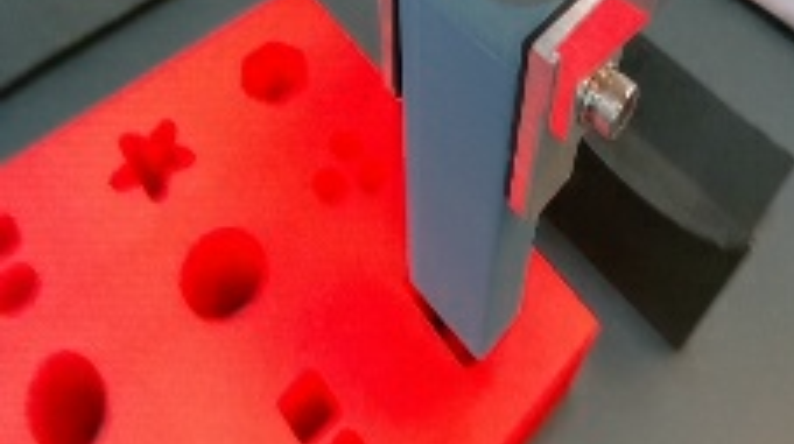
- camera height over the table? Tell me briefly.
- The camera is at 10.1 in.
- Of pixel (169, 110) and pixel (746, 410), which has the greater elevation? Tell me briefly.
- Pixel (169, 110) is higher.
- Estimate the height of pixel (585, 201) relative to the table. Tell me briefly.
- Its height is 1.2 in.
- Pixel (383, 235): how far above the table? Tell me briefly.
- Its height is 1.9 in.
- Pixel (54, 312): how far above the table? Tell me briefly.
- It's 1.9 in up.
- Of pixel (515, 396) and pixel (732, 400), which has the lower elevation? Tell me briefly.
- Pixel (732, 400) is lower.
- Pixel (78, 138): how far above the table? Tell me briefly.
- It's 1.9 in up.
